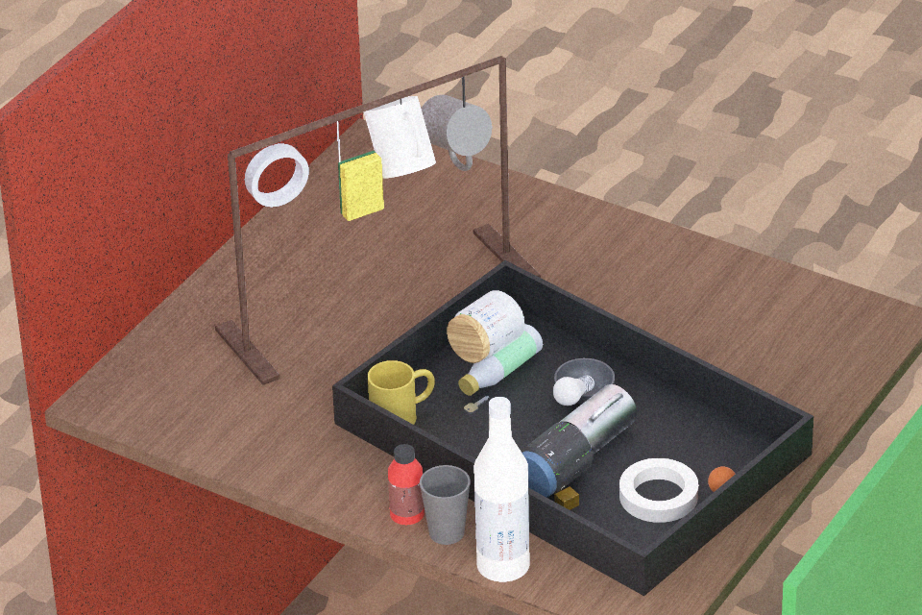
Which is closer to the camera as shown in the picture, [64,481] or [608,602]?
[608,602]

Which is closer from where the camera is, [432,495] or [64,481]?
[432,495]

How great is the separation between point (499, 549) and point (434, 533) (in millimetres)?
135

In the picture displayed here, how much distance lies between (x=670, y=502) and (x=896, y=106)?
2.52 m

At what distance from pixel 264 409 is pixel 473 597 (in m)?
1.06

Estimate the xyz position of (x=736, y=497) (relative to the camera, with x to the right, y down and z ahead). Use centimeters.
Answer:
(40.0, 27.6, 508.2)

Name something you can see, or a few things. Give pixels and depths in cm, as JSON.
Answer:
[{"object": "mug", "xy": [400, 136], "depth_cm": 532.5}, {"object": "jar", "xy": [486, 327], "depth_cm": 527.8}]

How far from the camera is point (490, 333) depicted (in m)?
5.28

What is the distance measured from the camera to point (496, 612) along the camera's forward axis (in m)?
6.24

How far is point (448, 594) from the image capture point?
628.5cm

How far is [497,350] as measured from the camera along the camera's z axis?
17.408ft

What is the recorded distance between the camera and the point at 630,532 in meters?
5.09

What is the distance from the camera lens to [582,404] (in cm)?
522.7

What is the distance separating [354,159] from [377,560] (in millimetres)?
1244

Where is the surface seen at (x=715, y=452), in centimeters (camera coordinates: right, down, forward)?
(37.9, 21.6, 522.2)

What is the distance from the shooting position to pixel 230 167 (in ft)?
17.08

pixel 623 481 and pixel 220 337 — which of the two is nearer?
pixel 623 481

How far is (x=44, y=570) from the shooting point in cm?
636.2
